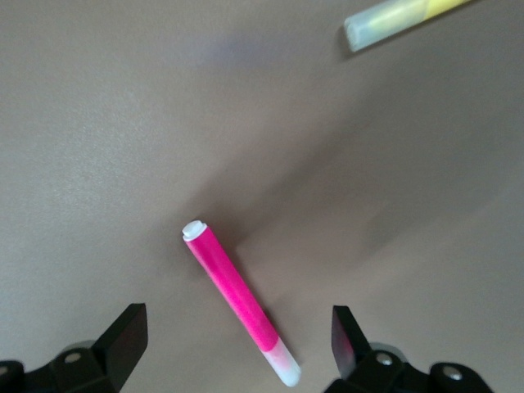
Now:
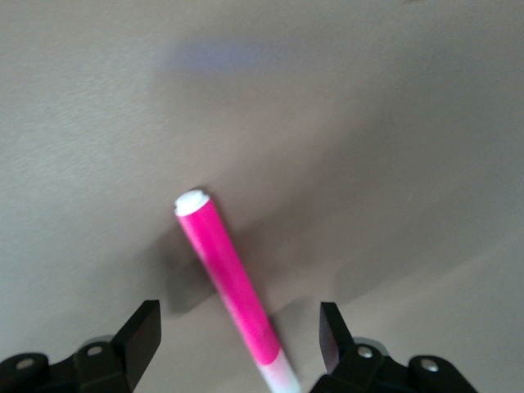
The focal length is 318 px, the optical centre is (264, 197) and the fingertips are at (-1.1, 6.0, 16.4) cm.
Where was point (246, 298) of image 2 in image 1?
[243, 297]
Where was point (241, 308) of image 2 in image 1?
[240, 304]
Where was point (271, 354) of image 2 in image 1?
[271, 342]
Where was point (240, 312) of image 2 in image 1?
[240, 308]
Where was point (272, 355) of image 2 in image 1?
[272, 343]
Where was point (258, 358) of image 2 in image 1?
[260, 346]
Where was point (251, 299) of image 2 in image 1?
[248, 297]
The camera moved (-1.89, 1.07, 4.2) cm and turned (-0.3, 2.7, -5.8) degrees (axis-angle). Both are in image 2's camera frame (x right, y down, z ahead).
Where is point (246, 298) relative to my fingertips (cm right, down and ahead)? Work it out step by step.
In image 1: (243, 297)
Lens distortion: small
With the camera's turn undone = (243, 297) rotated by (0.3, -2.7, 5.8) degrees = (218, 292)
Shift in x = 218 - 246 = -28 px
Pixels from centre = 218 - 264 = -46 px
Depth = (focal length * move right - pixels from centre * move ahead) / shift = (318 * (-1.89) - (-46) * 4.2) / (-28) = (-601.02 - (-193.2)) / (-28) = -407.82 / (-28) = 14.6 cm
Right of the camera = (x - centre x) * depth / focal length = (246 - 264) * 14.6 / 318 = -0.8 cm
Down from the camera = (y - centre y) * depth / focal length = (298 - 197) * 14.6 / 318 = 4.6 cm
Offset = (right, down, depth) - fingertips = (-0.8, 4.6, 14.6) - (-1.1, 6.0, 16.4) = (0.3, -1.4, -1.8) cm
Between the fingers? maybe
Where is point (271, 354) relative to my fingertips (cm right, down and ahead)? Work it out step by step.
In image 1: (271, 342)
Lens distortion: small
With the camera's turn undone = (271, 342) rotated by (0.3, -2.7, 5.8) degrees = (241, 339)
Shift in x = 241 - 271 = -30 px
Pixels from centre = 241 - 264 = -23 px
Depth = (focal length * move right - pixels from centre * move ahead) / shift = (318 * (-1.89) - (-23) * 4.2) / (-30) = (-601.02 - (-96.6)) / (-30) = -504.42 / (-30) = 16.8 cm
Right of the camera = (x - centre x) * depth / focal length = (271 - 264) * 16.8 / 318 = 0.4 cm
Down from the camera = (y - centre y) * depth / focal length = (354 - 197) * 16.8 / 318 = 8.3 cm
Offset = (right, down, depth) - fingertips = (0.4, 8.3, 16.8) - (-1.1, 6.0, 16.4) = (1.5, 2.3, 0.4) cm
Between the fingers? no
